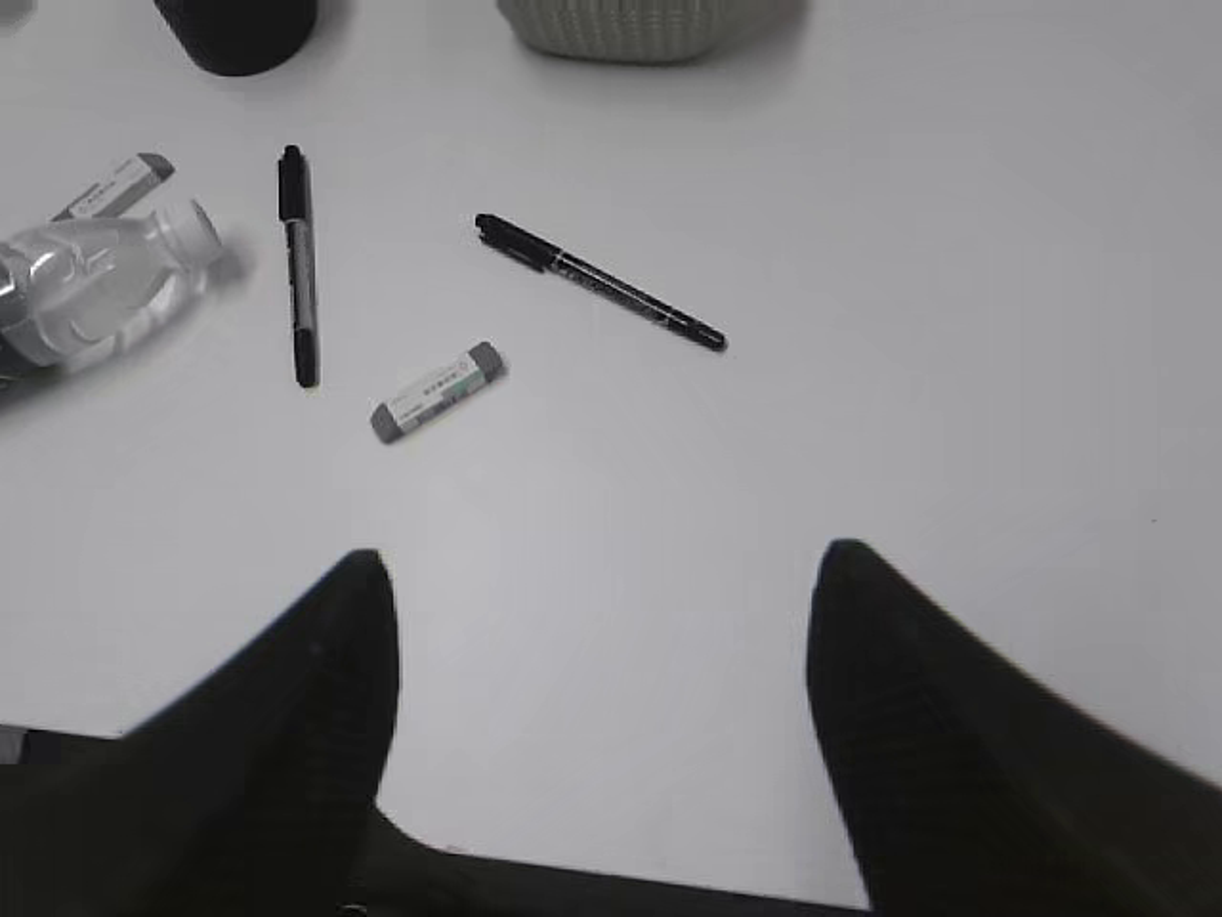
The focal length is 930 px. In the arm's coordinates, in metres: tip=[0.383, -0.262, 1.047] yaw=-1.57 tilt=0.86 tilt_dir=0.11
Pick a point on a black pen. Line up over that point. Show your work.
Black pen: pixel (541, 256)
Going straight down, the gripper lands at: (679, 772)
Error right in the image ≈ -0.056 m
Error up in the image ≈ 0.232 m
Image right, in the arm's axes = (cos(yaw), sin(yaw)) = (cos(-1.57), sin(-1.57)) = (0.001, -1.000)
Image up, in the arm's axes = (-sin(yaw), cos(yaw)) = (1.000, 0.001)
Move = error right × image right + error up × image up = -0.056 × (0.001, -1.000) + 0.232 × (1.000, 0.001) = (0.232, 0.056) m
New position = tip + move = (0.383, -0.262) + (0.232, 0.056) = (0.615, -0.206) m
Length of the move = √(0.232² + 0.056²) = 0.239 m
Lined up before moving (within 0.02 m)? 0.239 ≥ 0.02, so no
